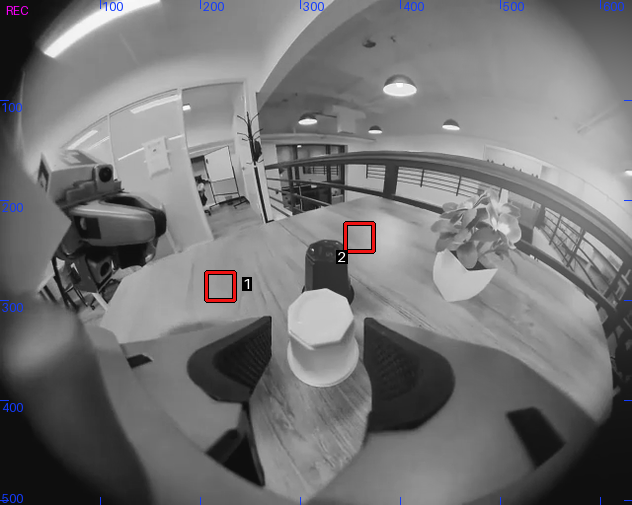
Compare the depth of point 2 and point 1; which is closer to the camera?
Point 1 is closer to the camera.
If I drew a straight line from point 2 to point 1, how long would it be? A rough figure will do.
Roughly 30 cm in a straight line.
